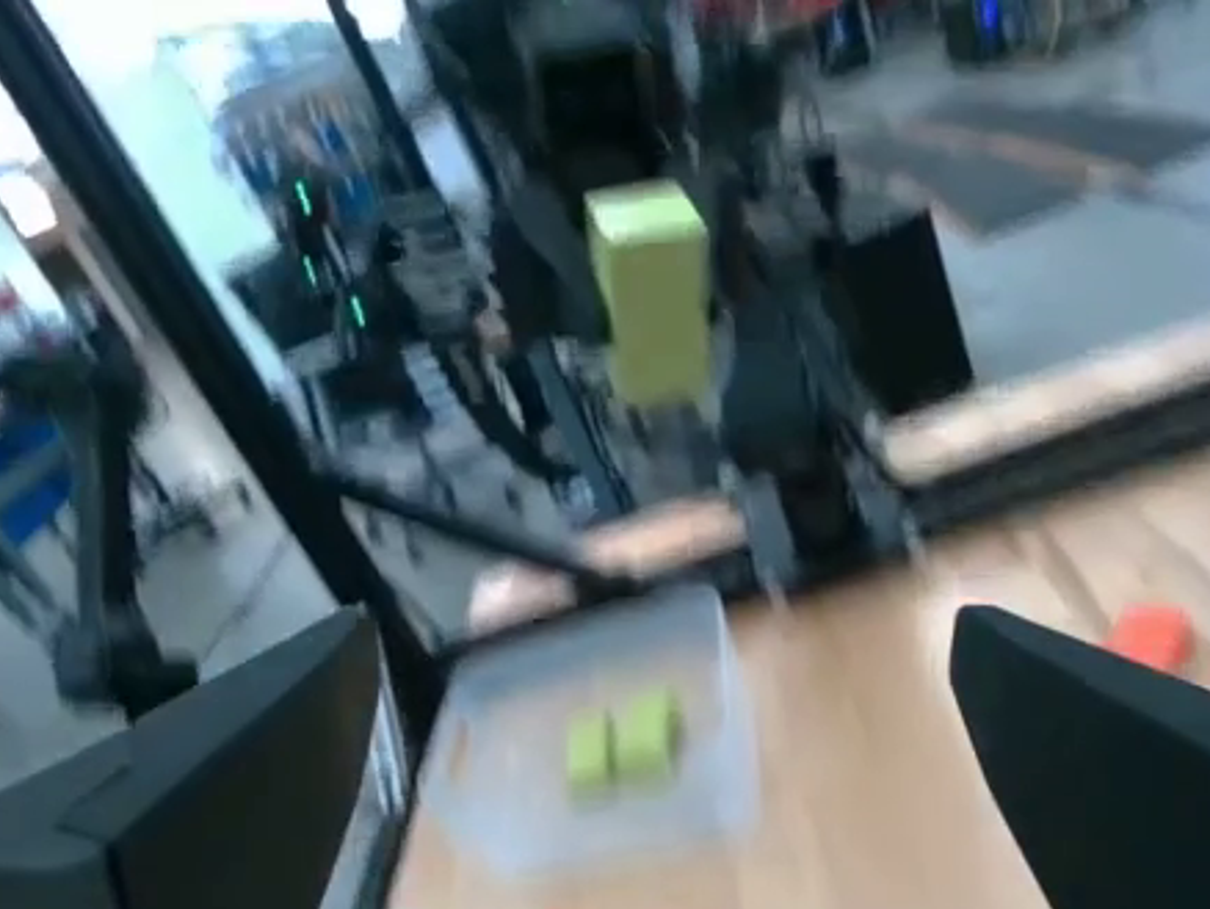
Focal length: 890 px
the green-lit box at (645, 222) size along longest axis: 7.2 centimetres.
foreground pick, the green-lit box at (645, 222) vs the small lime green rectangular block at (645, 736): The green-lit box.
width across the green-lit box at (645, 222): 3.0 centimetres.
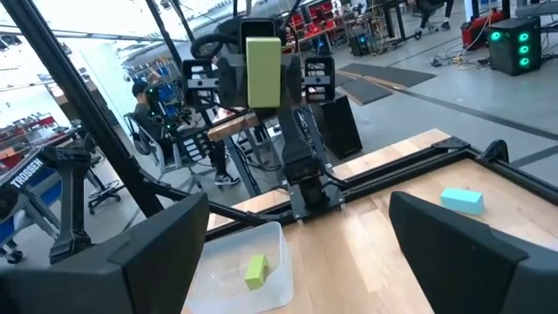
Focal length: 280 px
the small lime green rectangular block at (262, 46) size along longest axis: 6.5 centimetres.
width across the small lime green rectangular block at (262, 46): 3.2 centimetres.
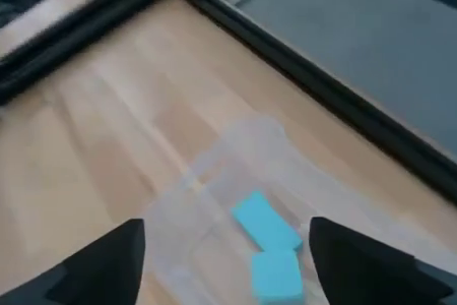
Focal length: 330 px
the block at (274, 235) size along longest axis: 5.6 centimetres.
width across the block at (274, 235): 3.0 centimetres.
